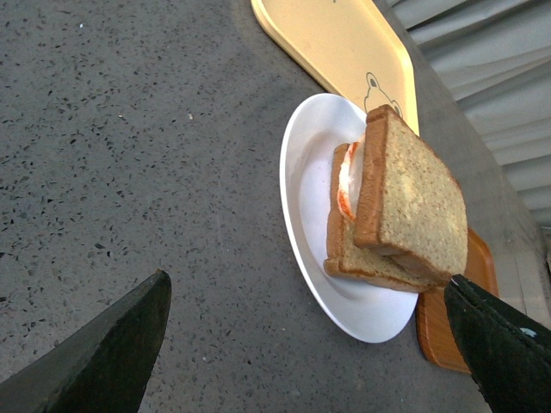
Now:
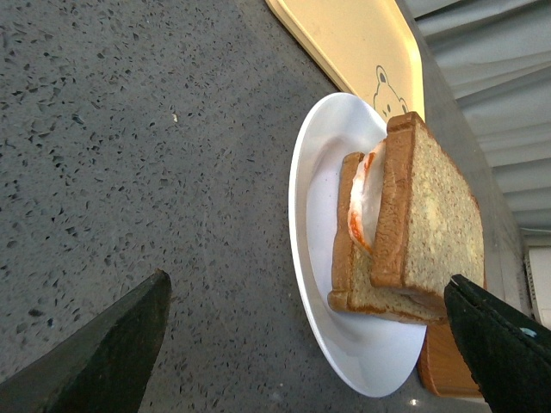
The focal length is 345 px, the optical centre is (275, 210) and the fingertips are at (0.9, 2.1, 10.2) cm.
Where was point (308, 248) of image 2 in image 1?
[301, 220]
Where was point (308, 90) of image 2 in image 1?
[301, 95]
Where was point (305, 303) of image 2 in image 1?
[299, 261]
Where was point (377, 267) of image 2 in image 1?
[358, 229]
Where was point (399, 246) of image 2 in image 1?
[375, 211]
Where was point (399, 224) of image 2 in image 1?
[375, 193]
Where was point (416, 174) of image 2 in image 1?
[389, 154]
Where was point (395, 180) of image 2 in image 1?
[372, 160]
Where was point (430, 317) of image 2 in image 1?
[418, 282]
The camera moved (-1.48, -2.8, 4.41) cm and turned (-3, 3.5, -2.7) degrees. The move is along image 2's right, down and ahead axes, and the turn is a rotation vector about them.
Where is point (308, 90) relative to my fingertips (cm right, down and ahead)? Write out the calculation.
Same point in image 1: (301, 95)
Lens distortion: small
Without the rotation = (301, 95) rotated by (3, -3.5, 2.7) degrees = (286, 76)
Disparity in x = 286 - 308 = -22 px
Pixels from centre = 286 - 275 = 11 px
Depth = (focal length * move right - pixels from centre * move ahead) / disparity = (345 * (-1.48) - 11 * 4.41) / (-22) = (-510.6 - 48.51) / (-22) = -559.11 / (-22) = 25.4 cm
Right of the camera = (x - centre x) * depth / focal length = (308 - 275) * 25.4 / 345 = 2.4 cm
Down from the camera = (y - centre y) * depth / focal length = (90 - 210) * 25.4 / 345 = -8.8 cm
Offset = (right, down, depth) - fingertips = (2.4, -8.8, 25.4) - (0.9, 2.1, 10.2) = (1.5, -10.9, 15.2) cm
Would closing now pinch that exact spot? no
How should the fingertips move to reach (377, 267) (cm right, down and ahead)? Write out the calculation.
Same point in image 1: (358, 229)
Lens distortion: small
Without the rotation = (358, 229) rotated by (3, -3.5, 2.7) degrees = (335, 214)
Disparity in y = 214 - 267 = -53 px
Pixels from centre = 214 - 210 = 4 px
Depth = (focal length * move down - pixels from centre * move ahead) / disparity = (345 * (-2.8) - 4 * 4.41) / (-53) = (-966 - 17.64) / (-53) = -983.64 / (-53) = 18.6 cm
Right of the camera = (x - centre x) * depth / focal length = (377 - 275) * 18.6 / 345 = 5.5 cm
Down from the camera = (y - centre y) * depth / focal length = (267 - 210) * 18.6 / 345 = 3.1 cm
Offset = (right, down, depth) - fingertips = (5.5, 3.1, 18.6) - (0.9, 2.1, 10.2) = (4.6, 1.0, 8.4) cm
Would closing now pinch that exact spot? no
